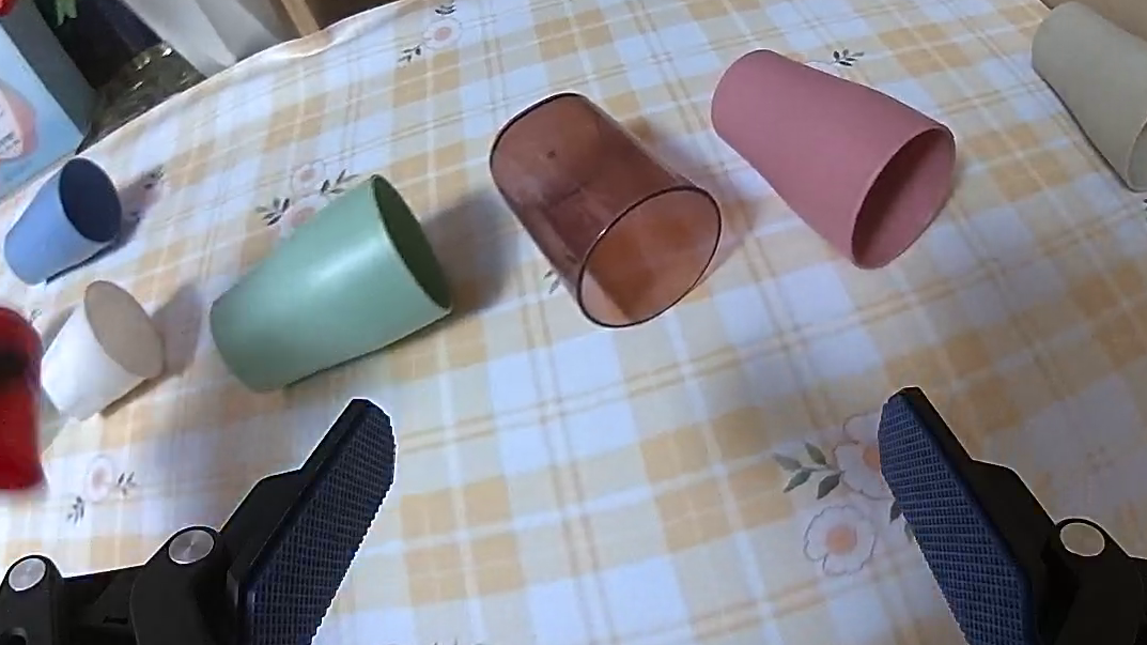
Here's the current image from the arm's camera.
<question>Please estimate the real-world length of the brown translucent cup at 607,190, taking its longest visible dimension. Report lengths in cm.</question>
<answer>11.0 cm</answer>
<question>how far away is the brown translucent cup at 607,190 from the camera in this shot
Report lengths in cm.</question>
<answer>25.4 cm</answer>
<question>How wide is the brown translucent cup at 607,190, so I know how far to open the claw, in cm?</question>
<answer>6.1 cm</answer>
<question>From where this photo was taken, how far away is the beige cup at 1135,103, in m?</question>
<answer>0.257 m</answer>
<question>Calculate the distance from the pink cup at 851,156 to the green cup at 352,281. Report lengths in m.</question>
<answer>0.211 m</answer>
